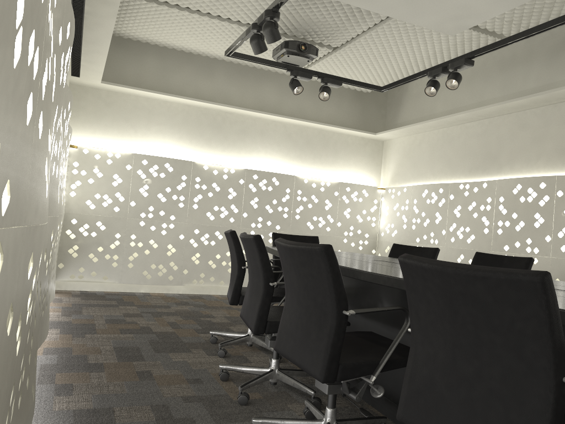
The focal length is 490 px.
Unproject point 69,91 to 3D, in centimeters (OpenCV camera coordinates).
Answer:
(-110, -62, 253)

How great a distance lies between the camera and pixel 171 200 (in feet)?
16.6

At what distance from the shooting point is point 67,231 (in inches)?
189

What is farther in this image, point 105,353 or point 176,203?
point 176,203

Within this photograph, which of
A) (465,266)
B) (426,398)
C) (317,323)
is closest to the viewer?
(465,266)

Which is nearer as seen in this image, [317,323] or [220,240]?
[317,323]

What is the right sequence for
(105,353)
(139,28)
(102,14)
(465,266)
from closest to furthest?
1. (465,266)
2. (105,353)
3. (102,14)
4. (139,28)

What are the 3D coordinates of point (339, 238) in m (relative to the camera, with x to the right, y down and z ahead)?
(0.68, 0.32, 5.85)

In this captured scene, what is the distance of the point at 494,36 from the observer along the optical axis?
3982 millimetres

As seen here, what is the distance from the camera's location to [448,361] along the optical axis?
3.88 feet

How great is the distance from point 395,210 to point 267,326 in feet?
12.8

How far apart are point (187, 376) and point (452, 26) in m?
2.60

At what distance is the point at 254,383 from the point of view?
2251 mm

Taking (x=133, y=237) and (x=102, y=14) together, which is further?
(x=133, y=237)

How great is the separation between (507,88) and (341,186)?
209cm

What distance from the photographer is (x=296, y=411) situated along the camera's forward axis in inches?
84.4

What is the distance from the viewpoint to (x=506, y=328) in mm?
1042

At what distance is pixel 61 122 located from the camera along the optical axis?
2.21m

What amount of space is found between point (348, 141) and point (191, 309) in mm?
2921

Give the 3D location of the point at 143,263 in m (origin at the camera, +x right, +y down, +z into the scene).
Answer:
(-1.40, 0.51, 4.93)

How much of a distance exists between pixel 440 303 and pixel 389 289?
3.56ft

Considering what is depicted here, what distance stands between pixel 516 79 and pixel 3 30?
4.74 m

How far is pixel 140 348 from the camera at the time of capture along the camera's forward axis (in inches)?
115
